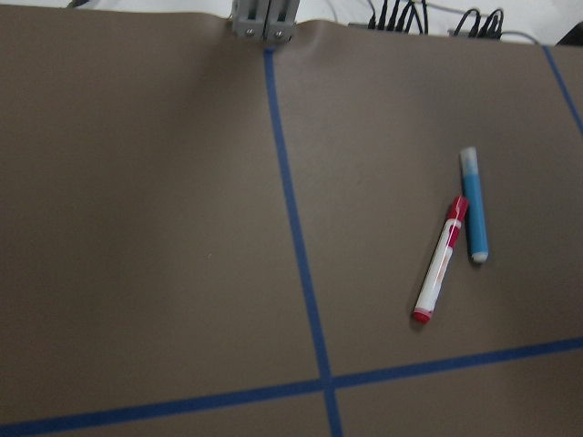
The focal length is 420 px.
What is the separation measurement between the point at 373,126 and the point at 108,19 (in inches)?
11.77

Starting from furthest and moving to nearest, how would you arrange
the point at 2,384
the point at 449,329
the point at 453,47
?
the point at 453,47 → the point at 449,329 → the point at 2,384

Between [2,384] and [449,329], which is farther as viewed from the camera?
[449,329]

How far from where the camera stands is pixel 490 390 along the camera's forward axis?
37.5cm

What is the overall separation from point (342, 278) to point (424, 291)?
0.076 m

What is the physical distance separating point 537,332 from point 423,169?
195mm

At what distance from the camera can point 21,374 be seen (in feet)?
0.992

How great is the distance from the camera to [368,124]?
46.2 cm

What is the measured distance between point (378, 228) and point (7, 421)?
33.5 cm

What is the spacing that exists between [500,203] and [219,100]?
32.0 cm

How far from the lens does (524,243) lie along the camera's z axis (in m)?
0.446

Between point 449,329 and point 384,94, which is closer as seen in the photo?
point 449,329

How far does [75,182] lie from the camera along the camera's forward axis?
14.33 inches

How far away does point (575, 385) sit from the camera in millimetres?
395

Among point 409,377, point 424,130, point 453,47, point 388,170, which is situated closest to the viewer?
point 409,377

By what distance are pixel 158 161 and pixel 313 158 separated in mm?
150

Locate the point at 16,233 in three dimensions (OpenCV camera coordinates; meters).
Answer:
(-0.220, 0.011, 0.338)

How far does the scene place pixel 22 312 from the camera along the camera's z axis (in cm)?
31.8

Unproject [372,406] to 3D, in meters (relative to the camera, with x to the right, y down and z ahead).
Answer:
(0.066, 0.153, 0.348)

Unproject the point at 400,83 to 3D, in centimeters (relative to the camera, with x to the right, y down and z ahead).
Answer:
(12.8, -16.1, 49.6)

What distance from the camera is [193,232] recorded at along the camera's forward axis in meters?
0.371

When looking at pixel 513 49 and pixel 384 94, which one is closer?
pixel 384 94

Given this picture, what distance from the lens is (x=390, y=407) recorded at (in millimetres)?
351
